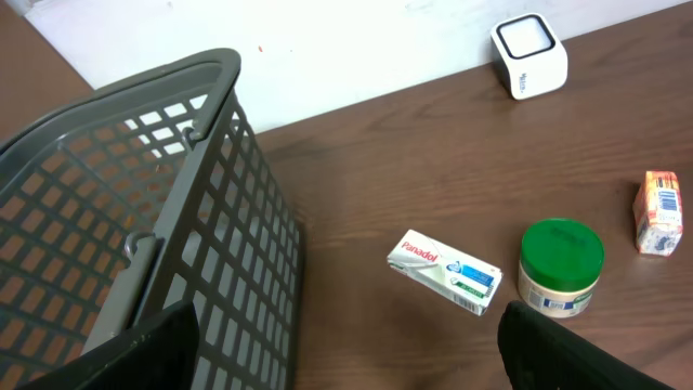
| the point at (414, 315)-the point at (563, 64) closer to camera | point at (414, 315) |
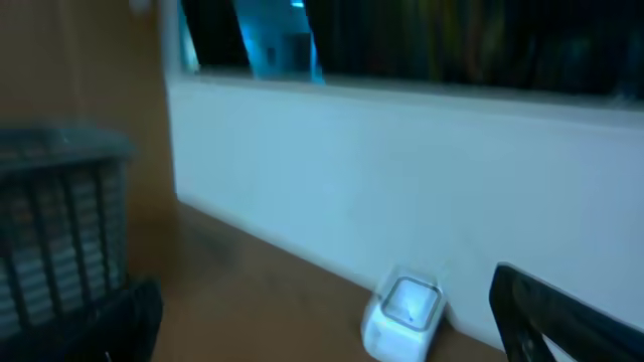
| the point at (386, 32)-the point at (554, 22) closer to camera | point at (554, 22) |
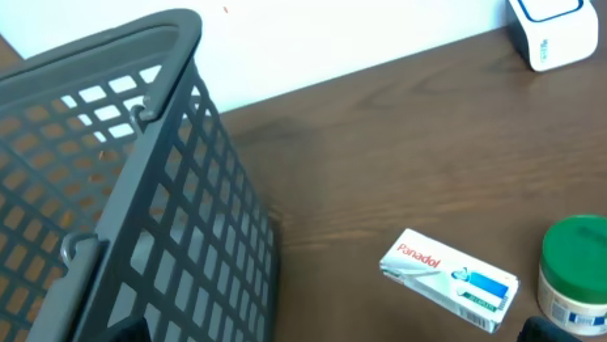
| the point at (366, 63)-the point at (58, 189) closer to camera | point at (58, 189) |
